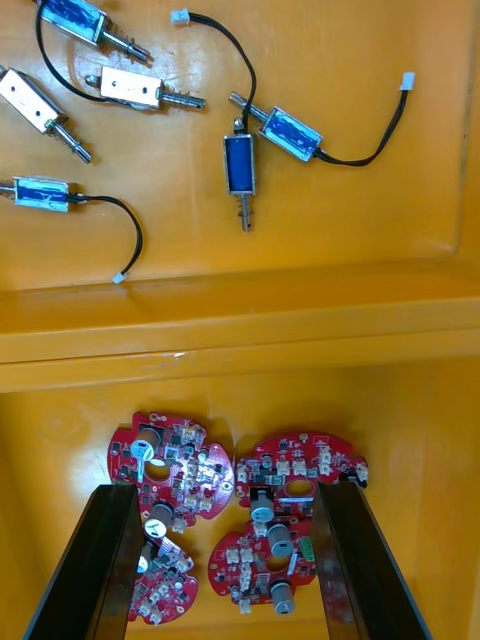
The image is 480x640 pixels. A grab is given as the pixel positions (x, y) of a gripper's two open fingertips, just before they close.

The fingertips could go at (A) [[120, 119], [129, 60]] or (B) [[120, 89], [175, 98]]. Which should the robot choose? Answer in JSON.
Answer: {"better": "A", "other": "too_narrow"}

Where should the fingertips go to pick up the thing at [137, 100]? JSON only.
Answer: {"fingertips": [[141, 122], [147, 65]]}

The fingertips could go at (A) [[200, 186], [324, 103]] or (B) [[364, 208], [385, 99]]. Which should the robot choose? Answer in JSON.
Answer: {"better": "A", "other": "misses"}

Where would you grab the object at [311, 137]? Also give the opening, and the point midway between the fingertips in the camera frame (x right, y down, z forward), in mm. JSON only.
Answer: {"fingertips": [[195, 176], [343, 117]], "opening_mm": 85, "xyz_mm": [20, -88, 211]}

